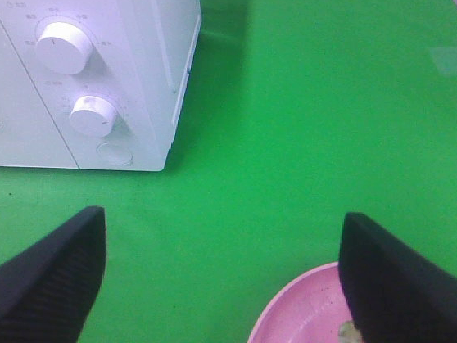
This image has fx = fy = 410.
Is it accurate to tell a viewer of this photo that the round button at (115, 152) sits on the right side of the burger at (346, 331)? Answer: no
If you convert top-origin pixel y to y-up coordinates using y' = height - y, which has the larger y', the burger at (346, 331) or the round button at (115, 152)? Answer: the round button
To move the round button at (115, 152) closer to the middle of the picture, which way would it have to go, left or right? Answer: right
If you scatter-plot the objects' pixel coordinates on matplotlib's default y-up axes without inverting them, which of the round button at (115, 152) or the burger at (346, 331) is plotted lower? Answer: the round button
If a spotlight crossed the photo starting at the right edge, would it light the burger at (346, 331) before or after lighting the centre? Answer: before
